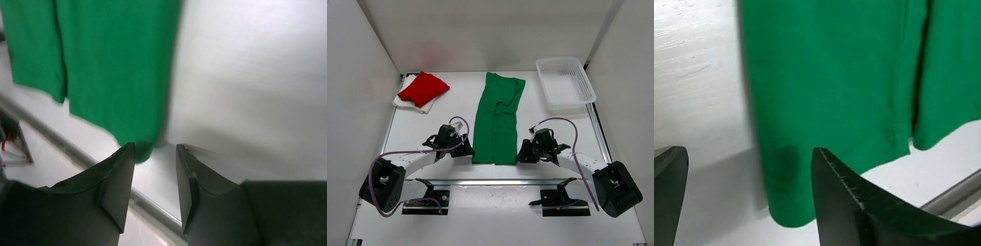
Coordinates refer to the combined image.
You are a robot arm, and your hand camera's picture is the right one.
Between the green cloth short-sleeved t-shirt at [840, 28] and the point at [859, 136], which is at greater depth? the point at [859, 136]
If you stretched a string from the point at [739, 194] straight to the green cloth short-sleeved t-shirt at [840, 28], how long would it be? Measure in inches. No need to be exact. 4 in
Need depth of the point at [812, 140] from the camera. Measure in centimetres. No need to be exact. 19 cm
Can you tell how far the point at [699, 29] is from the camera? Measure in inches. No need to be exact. 5 in
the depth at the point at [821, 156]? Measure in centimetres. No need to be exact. 13 cm
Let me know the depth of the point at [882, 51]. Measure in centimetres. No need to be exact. 20 cm
